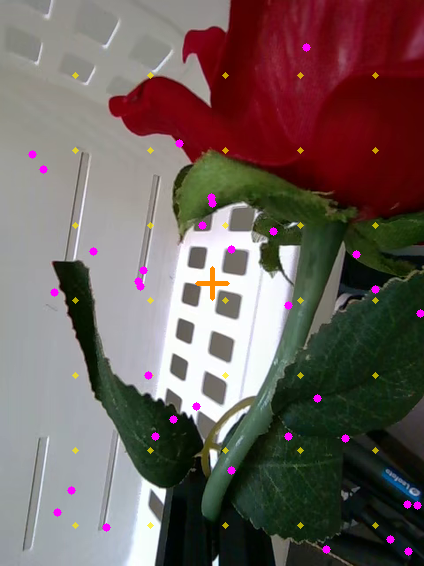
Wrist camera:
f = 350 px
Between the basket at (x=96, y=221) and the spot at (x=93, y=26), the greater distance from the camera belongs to the basket at (x=96, y=221).
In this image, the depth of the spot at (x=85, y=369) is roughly 226 millimetres.
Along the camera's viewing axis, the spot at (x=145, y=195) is 233 millimetres out.
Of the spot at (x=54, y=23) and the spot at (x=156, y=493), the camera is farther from the spot at (x=156, y=493).
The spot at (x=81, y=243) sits 216 millimetres from the camera.
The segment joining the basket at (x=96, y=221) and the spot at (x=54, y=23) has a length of 101 millimetres.
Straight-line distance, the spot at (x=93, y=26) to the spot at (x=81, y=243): 113 millimetres.
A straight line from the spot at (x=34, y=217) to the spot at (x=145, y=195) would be 71 millimetres long.
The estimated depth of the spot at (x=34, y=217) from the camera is 200 millimetres.
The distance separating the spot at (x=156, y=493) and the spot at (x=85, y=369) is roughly 101 millimetres.
